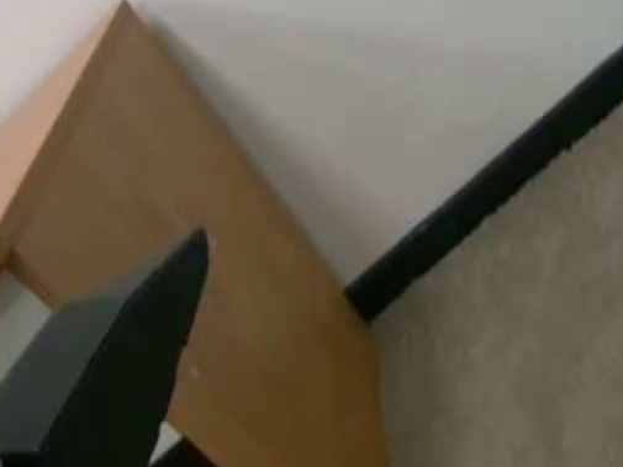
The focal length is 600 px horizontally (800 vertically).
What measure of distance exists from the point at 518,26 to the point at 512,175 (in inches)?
6.20

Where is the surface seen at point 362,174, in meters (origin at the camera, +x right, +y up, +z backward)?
(0.067, 0.056, -0.768)

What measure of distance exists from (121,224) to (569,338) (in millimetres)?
454

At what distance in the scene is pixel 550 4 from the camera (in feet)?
2.228

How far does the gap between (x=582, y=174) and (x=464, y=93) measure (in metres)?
0.173

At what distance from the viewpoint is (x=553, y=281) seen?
0.679m

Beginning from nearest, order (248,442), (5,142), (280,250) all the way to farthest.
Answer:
1. (248,442)
2. (5,142)
3. (280,250)

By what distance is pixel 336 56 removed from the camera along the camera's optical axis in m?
0.698

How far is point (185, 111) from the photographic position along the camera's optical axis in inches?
25.78

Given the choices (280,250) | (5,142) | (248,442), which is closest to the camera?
(248,442)

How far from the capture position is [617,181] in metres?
0.682

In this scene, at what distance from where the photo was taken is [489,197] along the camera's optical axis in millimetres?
787

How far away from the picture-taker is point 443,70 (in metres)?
0.711

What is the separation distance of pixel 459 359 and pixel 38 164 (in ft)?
1.588

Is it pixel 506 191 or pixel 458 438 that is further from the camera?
pixel 506 191

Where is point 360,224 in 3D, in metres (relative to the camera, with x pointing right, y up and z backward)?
(0.068, 0.009, -0.802)

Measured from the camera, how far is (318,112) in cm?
72.9

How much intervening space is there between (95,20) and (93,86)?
0.567 feet

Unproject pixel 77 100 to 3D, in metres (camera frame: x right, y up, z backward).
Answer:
(-0.181, 0.079, -0.500)

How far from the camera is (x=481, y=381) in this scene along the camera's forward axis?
0.680 m

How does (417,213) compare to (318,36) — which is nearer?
(318,36)

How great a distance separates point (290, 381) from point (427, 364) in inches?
8.79
